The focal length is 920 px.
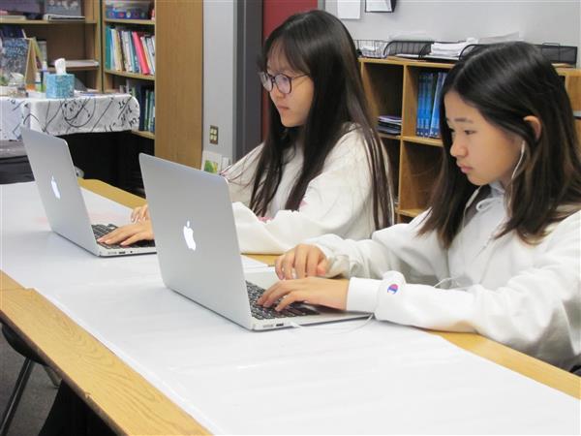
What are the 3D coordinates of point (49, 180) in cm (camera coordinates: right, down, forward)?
(-55, -8, 209)

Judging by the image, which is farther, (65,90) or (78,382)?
(65,90)

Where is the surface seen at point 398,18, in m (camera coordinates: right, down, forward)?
(0.48, -0.88, 4.07)

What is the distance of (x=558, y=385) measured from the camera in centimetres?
129

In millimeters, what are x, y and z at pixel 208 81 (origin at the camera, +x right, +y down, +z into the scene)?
(-493, -820, 5527)

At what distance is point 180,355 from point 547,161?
2.34ft

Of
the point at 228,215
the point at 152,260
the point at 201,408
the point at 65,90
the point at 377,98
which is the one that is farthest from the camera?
the point at 65,90

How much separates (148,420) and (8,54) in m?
4.16

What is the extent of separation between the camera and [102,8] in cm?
600

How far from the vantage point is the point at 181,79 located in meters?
5.63

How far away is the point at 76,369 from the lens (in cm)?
132

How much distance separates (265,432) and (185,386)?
7.3 inches

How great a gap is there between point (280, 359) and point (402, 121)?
250cm

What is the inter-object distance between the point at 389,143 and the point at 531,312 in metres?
2.57

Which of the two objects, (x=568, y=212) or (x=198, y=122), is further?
(x=198, y=122)

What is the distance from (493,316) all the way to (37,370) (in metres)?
2.04

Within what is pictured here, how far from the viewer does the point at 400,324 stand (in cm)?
153

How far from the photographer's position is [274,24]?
16.9 ft

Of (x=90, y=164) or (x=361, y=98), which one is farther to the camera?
(x=90, y=164)

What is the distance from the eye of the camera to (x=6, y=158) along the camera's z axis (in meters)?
2.91

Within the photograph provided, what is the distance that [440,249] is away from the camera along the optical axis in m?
1.85

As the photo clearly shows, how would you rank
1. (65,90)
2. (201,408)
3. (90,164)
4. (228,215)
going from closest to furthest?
(201,408) < (228,215) < (65,90) < (90,164)

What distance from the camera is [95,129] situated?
4848 mm
